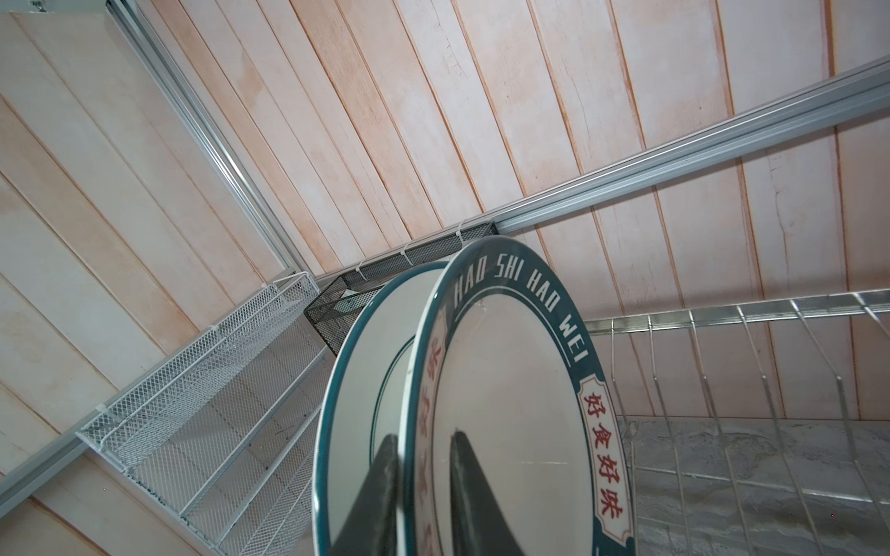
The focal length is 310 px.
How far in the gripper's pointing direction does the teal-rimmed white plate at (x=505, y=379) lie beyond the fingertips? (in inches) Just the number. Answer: 1.9
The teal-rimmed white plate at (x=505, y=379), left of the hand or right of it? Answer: right
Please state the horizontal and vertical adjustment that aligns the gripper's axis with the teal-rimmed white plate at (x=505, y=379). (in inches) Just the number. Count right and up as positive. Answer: 1.6, -0.8
